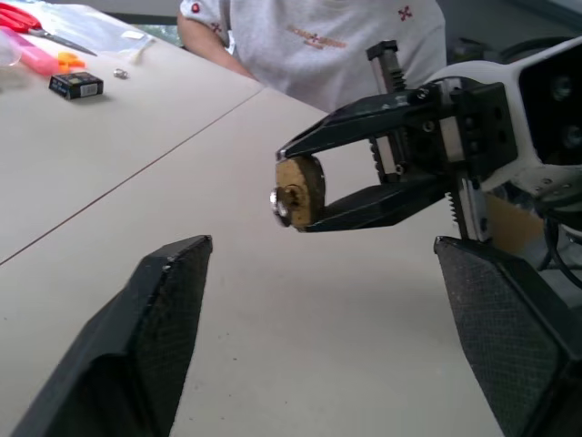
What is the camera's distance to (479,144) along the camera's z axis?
0.445ft

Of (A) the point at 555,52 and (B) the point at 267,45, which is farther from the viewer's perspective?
(B) the point at 267,45

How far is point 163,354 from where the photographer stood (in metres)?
0.07

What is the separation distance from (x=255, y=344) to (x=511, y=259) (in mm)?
172

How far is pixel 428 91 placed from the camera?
136mm

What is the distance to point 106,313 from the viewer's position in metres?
0.06

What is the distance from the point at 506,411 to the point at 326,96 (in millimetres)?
740

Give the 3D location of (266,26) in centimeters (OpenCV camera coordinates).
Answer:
(-4.8, -38.6, 70.6)

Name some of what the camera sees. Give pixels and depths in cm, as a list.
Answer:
- padlock [301, 189]: 12.7 cm

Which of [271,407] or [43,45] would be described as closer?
[271,407]

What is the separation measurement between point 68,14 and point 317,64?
1.396ft

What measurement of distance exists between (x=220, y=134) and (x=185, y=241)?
1.108 feet

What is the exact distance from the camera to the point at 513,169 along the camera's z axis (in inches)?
5.55

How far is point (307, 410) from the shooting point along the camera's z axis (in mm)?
197

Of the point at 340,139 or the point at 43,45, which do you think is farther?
the point at 43,45

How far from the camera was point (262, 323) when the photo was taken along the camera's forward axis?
229mm

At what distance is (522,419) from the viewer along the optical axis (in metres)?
0.06

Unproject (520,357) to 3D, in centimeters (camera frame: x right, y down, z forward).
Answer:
(4.2, 2.5, 6.5)
